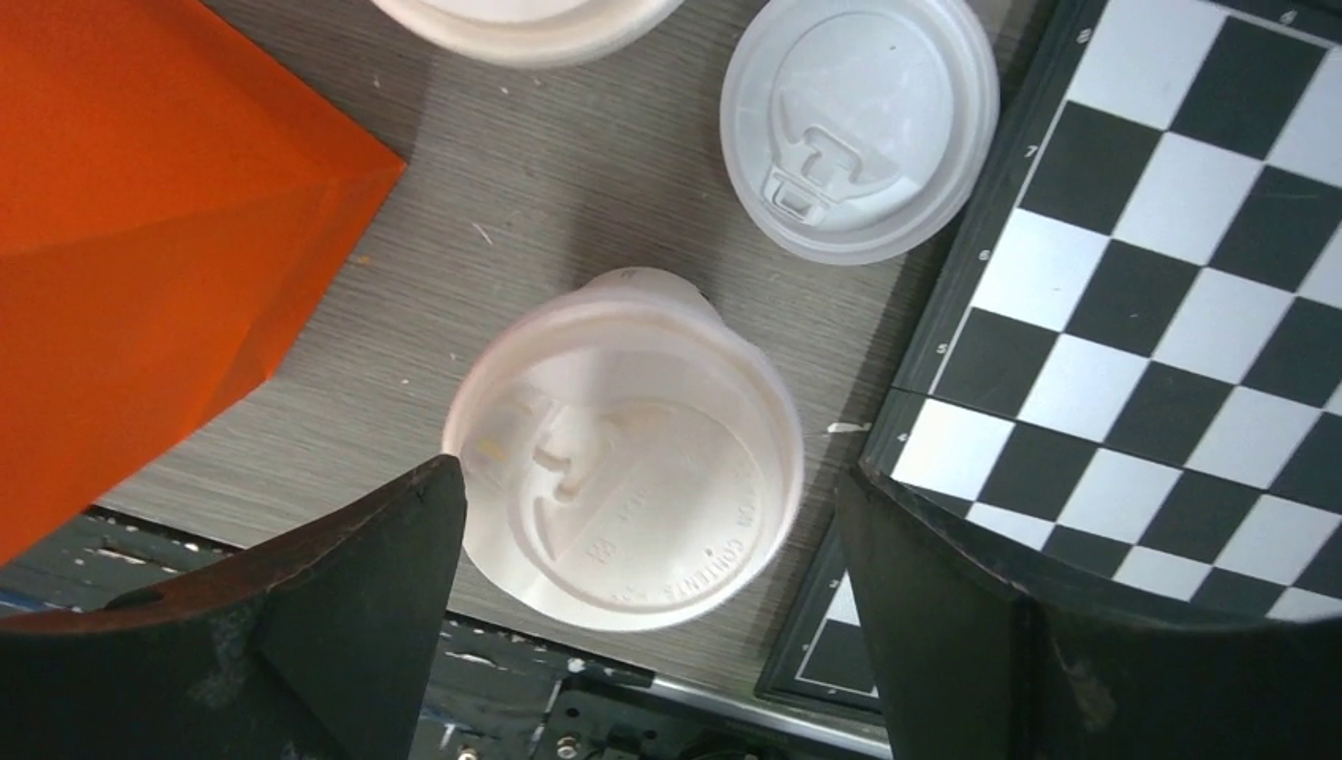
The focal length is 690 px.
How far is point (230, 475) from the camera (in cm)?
29.8
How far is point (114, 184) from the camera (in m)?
0.13
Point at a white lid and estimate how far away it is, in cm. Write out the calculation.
Pixel: (860, 87)
Endpoints: (722, 132), (991, 132)
Size in pixels = 991 - 722 = 269 px
Physical size ≈ 9.0 cm
Depth = focal length * physical size / size in pixels = 690 * 9.0 / 269 = 23.1 cm
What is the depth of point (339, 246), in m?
0.24
